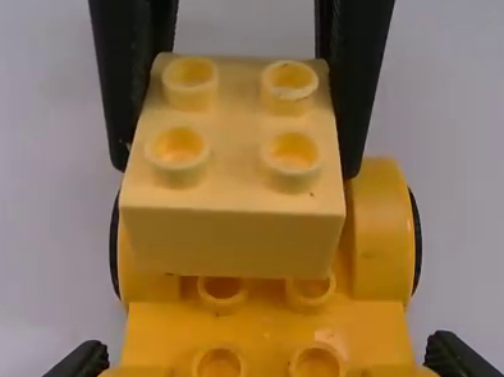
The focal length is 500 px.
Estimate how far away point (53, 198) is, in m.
0.13
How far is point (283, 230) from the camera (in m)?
0.07
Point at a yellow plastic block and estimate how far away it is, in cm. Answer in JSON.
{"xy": [233, 185], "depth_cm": 7.4}
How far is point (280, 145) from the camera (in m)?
0.08
